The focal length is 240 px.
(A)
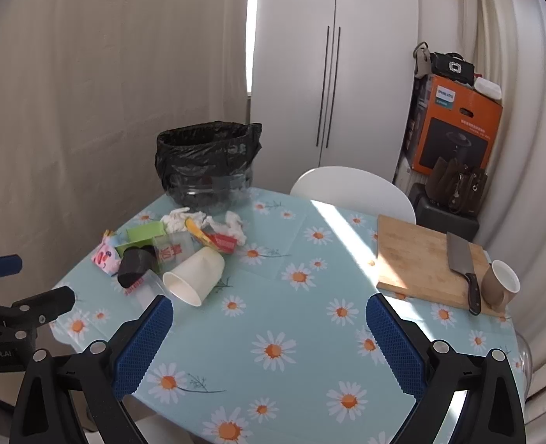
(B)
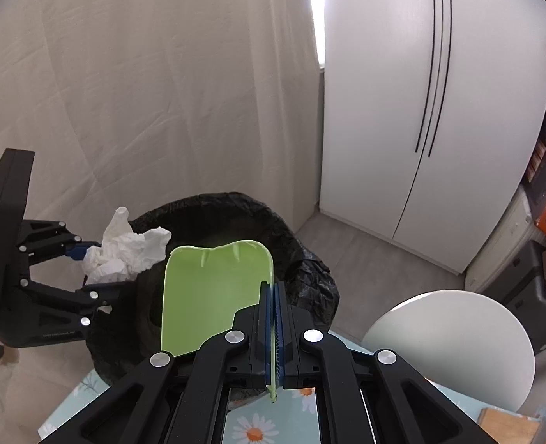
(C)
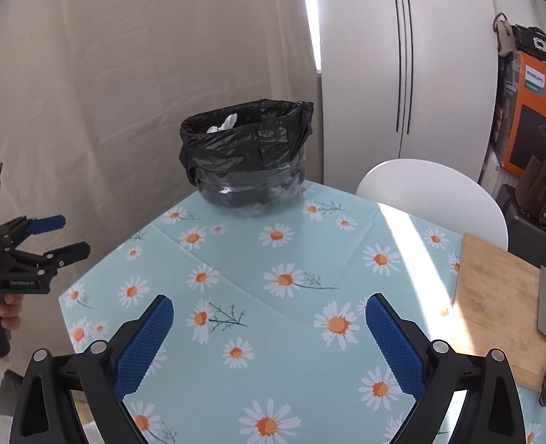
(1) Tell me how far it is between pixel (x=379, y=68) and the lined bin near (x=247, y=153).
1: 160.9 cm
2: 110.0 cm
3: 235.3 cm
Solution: 2
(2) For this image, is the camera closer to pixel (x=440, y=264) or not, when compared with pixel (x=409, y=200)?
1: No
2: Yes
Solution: 2
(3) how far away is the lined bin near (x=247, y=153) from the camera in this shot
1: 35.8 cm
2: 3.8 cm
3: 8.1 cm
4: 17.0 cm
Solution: 1
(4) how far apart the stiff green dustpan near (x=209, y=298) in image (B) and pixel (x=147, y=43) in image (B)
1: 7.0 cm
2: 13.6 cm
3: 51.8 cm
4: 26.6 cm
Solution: 3
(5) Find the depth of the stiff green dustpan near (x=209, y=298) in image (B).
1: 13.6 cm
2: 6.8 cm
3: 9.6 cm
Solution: 1
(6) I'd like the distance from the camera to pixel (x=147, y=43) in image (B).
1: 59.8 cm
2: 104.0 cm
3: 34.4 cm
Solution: 3
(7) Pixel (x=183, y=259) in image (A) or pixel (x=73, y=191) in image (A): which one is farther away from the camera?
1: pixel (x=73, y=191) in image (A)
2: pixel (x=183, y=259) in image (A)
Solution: 1
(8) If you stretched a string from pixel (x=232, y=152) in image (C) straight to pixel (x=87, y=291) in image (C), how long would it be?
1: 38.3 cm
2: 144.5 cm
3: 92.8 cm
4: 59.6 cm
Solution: 1
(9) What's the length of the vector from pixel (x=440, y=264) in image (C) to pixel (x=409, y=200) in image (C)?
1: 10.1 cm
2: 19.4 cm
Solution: 2
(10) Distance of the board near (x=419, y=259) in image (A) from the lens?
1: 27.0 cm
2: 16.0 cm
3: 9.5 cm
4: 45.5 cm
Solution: 4
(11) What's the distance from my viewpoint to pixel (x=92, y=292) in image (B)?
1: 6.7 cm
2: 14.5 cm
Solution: 2
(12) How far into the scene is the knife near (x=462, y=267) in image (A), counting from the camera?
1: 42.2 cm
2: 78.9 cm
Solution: 1
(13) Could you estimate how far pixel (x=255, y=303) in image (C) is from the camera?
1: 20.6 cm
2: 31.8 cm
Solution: 2
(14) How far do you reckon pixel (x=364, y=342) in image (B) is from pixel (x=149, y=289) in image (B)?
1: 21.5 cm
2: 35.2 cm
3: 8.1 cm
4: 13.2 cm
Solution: 2
